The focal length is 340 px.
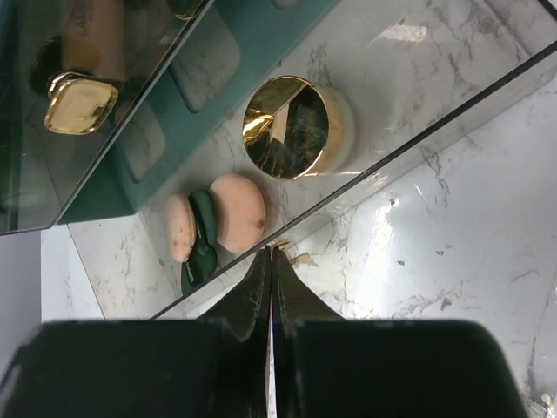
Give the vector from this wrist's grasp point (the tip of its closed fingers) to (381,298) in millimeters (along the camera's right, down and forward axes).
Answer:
(69, 36, 67)

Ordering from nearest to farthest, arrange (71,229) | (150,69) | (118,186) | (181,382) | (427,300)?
1. (181,382)
2. (150,69)
3. (427,300)
4. (118,186)
5. (71,229)

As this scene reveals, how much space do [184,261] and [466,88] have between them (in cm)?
23.9

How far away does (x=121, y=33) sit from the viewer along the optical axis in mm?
152

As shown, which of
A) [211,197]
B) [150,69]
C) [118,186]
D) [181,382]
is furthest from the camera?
[118,186]

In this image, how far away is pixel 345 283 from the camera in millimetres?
230

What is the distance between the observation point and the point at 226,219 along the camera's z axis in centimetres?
25.5

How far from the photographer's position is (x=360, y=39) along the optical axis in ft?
0.681

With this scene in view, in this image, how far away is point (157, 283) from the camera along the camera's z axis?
35.2 cm

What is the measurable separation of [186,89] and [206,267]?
0.502 feet

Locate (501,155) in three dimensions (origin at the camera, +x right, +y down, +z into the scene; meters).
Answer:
(0.115, -0.028, 0.173)

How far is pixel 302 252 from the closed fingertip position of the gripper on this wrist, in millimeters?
100

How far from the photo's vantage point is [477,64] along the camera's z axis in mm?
175

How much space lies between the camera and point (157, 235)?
34.4 cm

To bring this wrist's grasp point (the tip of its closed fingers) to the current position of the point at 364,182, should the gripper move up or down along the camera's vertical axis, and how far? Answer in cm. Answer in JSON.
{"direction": "up", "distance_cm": 3.8}

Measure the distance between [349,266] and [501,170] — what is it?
10.4 centimetres

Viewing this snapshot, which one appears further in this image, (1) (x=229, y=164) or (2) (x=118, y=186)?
(2) (x=118, y=186)

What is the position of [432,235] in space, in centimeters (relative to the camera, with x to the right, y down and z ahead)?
(9.0, 1.5, 19.6)

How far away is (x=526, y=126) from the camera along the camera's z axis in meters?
0.166

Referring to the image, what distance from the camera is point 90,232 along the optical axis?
42.2 centimetres

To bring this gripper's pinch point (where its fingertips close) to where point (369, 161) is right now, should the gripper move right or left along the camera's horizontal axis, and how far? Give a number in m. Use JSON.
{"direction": "right", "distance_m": 0.060}

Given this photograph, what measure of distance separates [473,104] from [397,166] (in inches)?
1.99

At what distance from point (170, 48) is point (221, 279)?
0.190 meters

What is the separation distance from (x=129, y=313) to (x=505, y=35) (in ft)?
1.365

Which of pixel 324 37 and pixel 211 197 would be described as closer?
pixel 324 37

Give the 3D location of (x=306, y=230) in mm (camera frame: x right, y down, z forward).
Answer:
(21, 15, 243)

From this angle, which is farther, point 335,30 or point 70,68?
point 335,30
